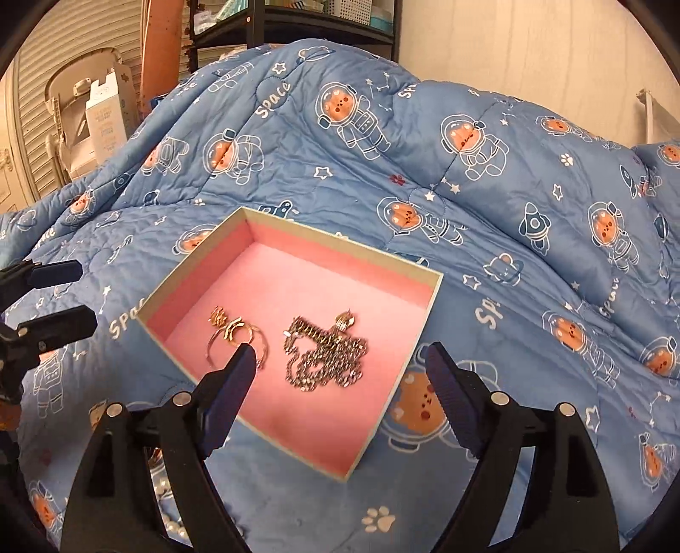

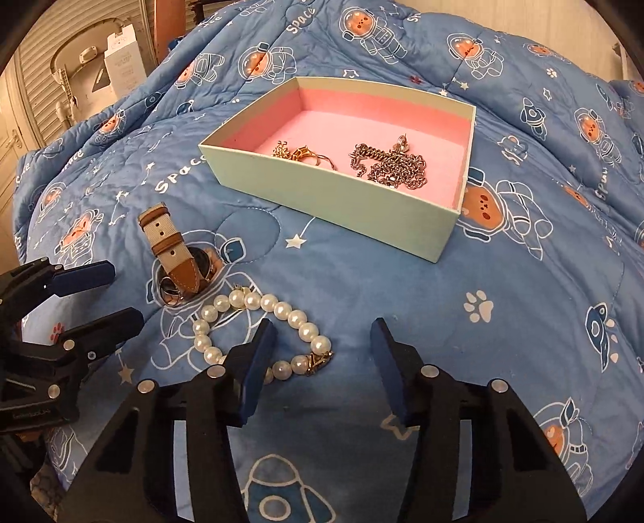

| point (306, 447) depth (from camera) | 86 mm. |
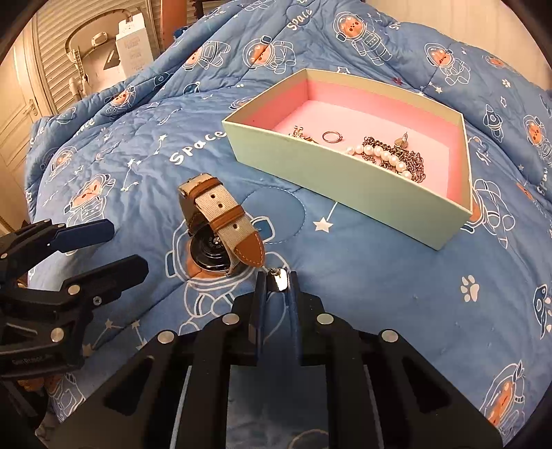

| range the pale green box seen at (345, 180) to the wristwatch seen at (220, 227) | 87 mm. |
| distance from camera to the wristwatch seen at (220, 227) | 95 mm. |
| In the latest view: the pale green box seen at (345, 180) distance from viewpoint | 134 mm. |
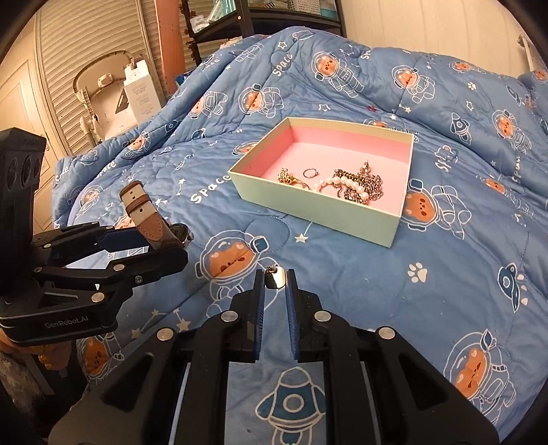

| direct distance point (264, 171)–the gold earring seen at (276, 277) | 216 mm. |
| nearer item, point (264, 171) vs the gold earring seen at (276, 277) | The gold earring seen at (276, 277). |
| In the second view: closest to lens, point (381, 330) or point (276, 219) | Point (381, 330). |
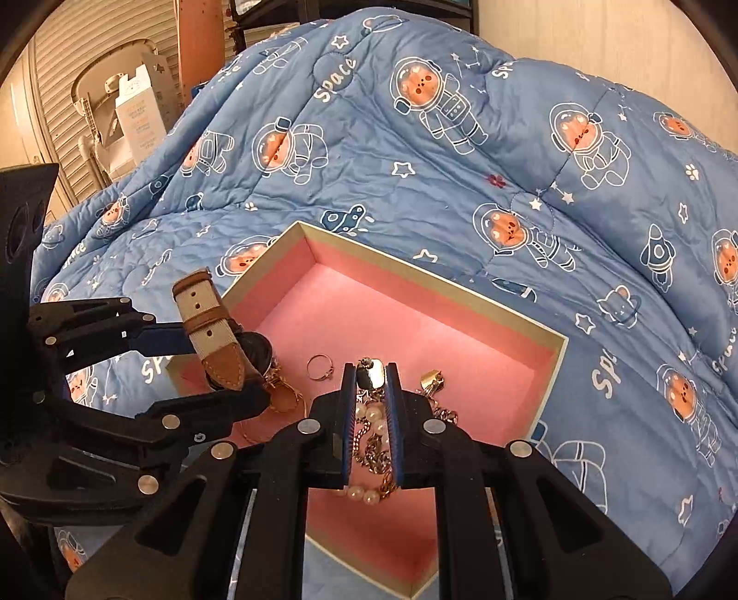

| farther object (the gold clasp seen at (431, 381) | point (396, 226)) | Point (396, 226). |
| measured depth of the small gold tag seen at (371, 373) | 120 mm. |
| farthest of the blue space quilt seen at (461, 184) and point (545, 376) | The blue space quilt seen at (461, 184). |
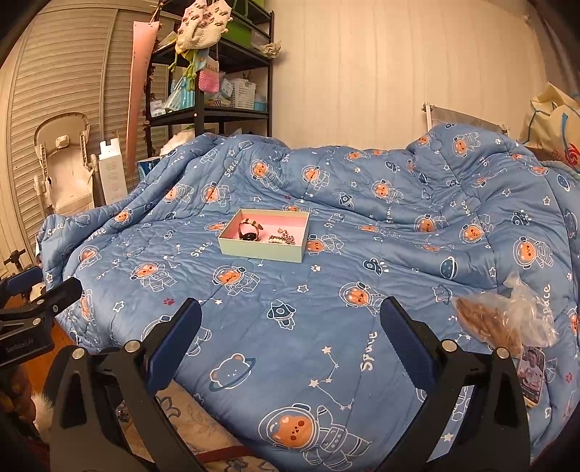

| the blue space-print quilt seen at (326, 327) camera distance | 327 mm. |
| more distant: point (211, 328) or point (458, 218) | Point (458, 218). |
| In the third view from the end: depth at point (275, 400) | 104 mm. |
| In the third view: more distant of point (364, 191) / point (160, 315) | Point (364, 191). |
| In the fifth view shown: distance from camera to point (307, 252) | 230 mm. |
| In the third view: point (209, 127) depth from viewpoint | 241 mm. |
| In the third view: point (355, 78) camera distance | 191 mm. |
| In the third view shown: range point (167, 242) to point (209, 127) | 169 mm. |
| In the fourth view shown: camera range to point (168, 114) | 463 mm. |
